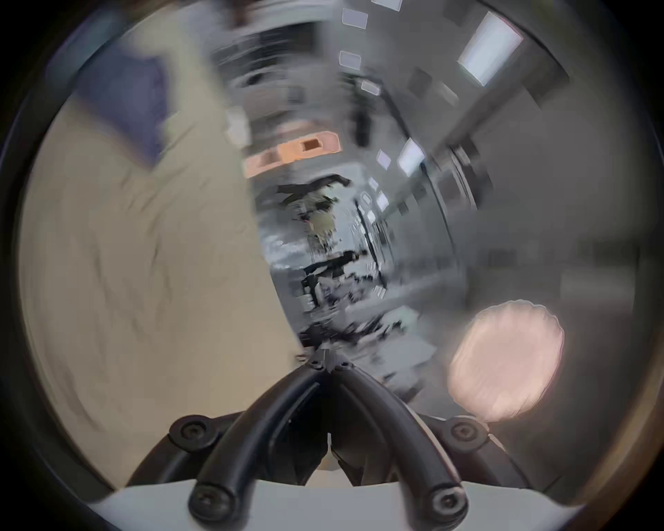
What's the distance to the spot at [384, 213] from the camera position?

Somewhere near 23.5 feet.

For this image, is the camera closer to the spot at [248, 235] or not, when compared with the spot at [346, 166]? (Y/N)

Y

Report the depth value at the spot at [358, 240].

The depth is 23.2 feet.

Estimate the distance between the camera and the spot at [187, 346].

Roughly 1.1 feet from the viewpoint.

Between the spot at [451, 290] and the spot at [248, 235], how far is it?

~23.0 feet

